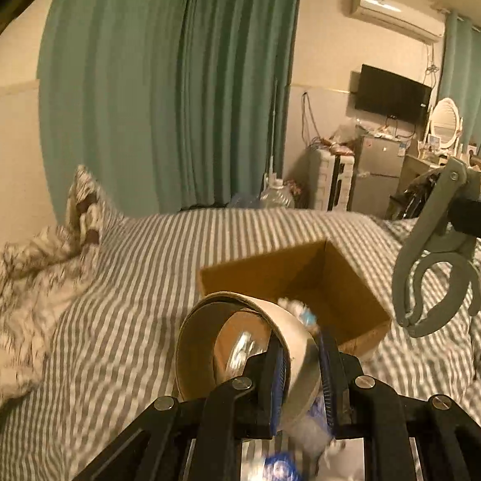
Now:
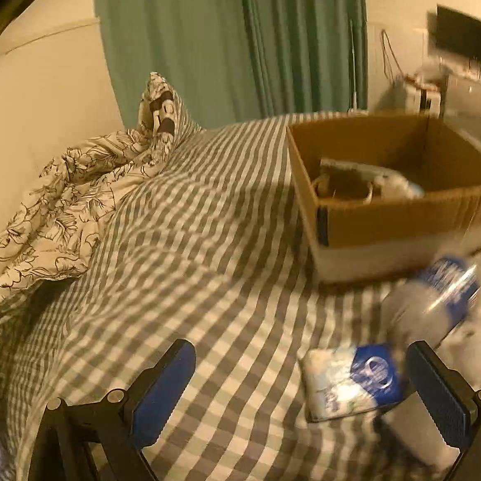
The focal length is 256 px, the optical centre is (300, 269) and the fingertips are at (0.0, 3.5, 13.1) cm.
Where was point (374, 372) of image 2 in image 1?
[280, 471]
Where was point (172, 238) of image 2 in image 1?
[116, 372]
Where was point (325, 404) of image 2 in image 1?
out of view
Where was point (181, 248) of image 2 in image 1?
[124, 384]
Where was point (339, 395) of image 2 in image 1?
out of view
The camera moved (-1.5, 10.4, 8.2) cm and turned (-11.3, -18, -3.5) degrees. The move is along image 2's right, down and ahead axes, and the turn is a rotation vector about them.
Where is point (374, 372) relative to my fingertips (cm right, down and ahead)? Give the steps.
Match in image 1: (280, 471)
Lens distortion: too large to triangulate
Depth by eye ≈ 17.5 cm
Right of the camera ≈ 5.6 cm
Down from the camera ≈ 7.7 cm
Offset = (right, down, depth) − fingertips = (5.6, 7.7, 17.5) − (0.0, 3.5, 13.1) = (5.6, 4.2, 4.4) cm
If I closed now, would that point be between the fingertips? no
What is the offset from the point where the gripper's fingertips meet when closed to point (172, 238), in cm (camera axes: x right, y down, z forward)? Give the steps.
Match in image 1: (116, 372)
Lens distortion: too large to triangulate
Depth by eye ≈ 26.5 cm
Right of the camera ≈ -14.6 cm
Down from the camera ≈ -3.6 cm
Offset = (right, down, depth) − fingertips = (-14.6, -3.6, 26.5) − (0.0, 3.5, 13.1) = (-14.6, -7.1, 13.4) cm
If I closed now, would that point be between the fingertips? no
